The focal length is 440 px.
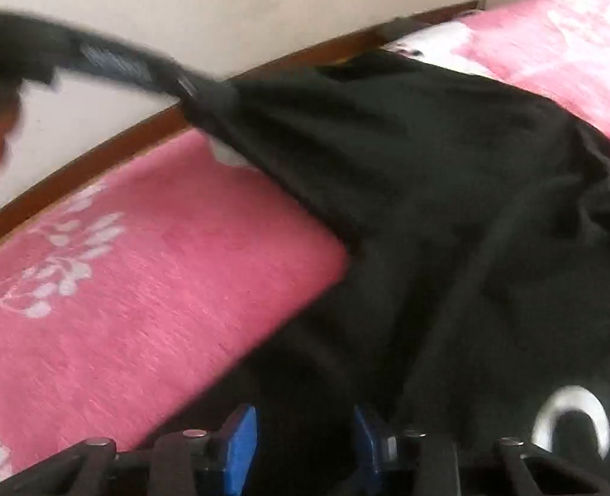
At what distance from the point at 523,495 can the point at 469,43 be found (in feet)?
1.20

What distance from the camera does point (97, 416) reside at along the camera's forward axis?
0.596 feet

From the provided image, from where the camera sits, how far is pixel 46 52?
12.7 centimetres

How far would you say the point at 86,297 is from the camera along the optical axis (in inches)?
8.78

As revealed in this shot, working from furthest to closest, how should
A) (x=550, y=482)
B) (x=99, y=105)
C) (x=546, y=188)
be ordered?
(x=99, y=105) → (x=546, y=188) → (x=550, y=482)

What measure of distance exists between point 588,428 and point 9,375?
0.955 feet

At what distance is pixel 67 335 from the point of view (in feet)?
0.69

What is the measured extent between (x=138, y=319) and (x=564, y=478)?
0.643 ft

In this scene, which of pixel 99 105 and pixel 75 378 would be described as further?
pixel 99 105

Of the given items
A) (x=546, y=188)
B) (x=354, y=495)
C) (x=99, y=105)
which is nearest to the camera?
(x=354, y=495)

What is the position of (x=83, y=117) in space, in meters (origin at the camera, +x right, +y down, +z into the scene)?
(-0.506, -0.316, 0.918)

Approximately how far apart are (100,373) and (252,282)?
0.09m

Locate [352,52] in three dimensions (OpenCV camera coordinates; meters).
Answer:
(0.135, -0.564, 1.194)

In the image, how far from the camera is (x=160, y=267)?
0.23m

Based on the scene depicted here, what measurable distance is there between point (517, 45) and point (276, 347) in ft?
1.08

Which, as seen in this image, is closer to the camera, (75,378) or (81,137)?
(75,378)

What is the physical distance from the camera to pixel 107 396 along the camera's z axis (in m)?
0.19

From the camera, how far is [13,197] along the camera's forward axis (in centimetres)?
92.9

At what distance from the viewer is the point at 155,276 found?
22.4 cm

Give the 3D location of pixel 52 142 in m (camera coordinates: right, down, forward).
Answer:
(-0.586, -0.266, 0.909)

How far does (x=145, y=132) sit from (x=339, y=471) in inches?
41.16

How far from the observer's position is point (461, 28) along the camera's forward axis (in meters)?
0.36

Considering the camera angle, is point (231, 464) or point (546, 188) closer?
point (231, 464)
